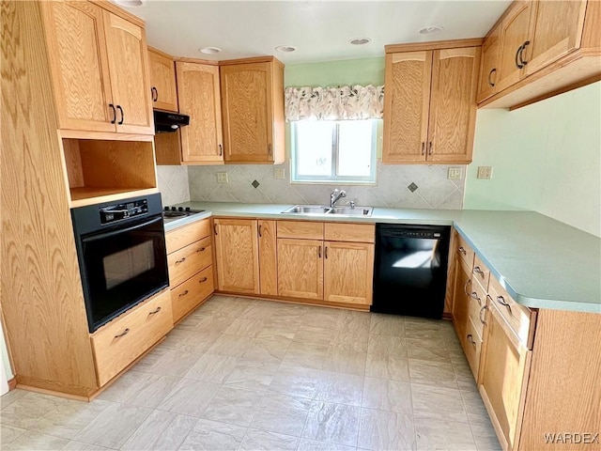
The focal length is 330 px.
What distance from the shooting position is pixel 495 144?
2791mm

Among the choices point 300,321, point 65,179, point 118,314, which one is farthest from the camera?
point 300,321

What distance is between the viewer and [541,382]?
1.29 meters

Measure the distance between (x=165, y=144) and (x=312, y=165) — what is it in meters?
1.42

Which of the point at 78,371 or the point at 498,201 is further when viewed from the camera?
the point at 498,201

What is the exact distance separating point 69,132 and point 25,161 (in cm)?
27

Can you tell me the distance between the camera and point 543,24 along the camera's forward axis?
154cm

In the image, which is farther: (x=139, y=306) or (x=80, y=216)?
(x=139, y=306)

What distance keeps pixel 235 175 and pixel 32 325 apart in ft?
7.02

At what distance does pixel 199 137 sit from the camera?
3045 millimetres

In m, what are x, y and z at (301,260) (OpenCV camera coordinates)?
(0.01, 0.32, 2.95)

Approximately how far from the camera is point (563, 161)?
2.35 m

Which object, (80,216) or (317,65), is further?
(317,65)

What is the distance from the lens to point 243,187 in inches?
139

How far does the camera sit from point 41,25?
60.0 inches

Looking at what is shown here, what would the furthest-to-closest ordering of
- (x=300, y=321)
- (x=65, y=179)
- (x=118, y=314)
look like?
(x=300, y=321)
(x=118, y=314)
(x=65, y=179)

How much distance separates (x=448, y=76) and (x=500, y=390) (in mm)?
2231

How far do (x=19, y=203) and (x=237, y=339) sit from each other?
162 centimetres

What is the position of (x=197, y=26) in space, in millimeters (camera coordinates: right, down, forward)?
(-696, -1343, 2219)

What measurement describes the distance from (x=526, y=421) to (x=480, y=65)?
2.38m

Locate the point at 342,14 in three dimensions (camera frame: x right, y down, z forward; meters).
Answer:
(0.26, -1.32, 2.05)

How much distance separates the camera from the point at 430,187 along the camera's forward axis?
304cm

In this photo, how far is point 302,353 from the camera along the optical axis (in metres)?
2.35
